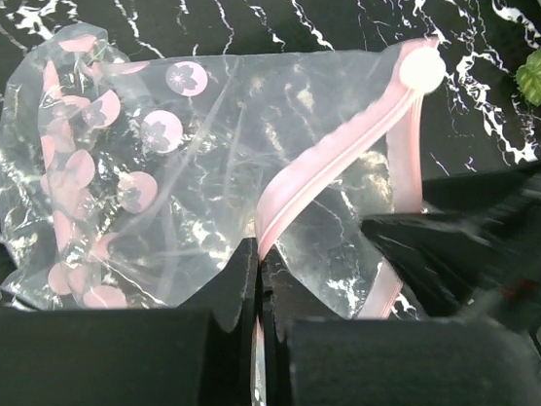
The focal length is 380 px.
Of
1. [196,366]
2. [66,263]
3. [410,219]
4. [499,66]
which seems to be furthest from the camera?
[499,66]

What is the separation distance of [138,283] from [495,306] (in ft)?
0.882

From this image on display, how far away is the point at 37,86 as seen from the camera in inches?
12.61

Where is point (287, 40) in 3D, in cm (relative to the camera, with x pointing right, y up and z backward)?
(1.6, 15.5, -36.0)

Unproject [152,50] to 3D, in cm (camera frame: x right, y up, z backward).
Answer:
(-10.7, 13.8, -34.0)

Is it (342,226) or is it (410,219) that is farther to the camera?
(342,226)

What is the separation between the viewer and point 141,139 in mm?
334

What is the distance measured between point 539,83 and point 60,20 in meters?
0.465

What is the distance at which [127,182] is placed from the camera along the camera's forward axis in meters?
0.331

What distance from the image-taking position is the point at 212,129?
34.7 centimetres

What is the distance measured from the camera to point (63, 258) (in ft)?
1.035

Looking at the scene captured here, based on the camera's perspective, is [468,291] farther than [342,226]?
No

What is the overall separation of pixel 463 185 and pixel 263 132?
0.178 metres

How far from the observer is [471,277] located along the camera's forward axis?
183mm

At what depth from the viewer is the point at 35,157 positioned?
0.317m

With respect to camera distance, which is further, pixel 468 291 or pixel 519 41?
pixel 519 41

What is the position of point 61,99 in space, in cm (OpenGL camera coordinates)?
(-18.0, 8.9, -32.2)

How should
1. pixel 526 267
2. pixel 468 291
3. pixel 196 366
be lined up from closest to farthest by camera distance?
pixel 196 366
pixel 526 267
pixel 468 291

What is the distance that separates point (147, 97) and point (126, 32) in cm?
6.2

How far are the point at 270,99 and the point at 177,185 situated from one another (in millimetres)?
118

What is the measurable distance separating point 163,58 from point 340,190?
0.201m

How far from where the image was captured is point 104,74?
330 millimetres

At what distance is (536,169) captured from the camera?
0.689ft
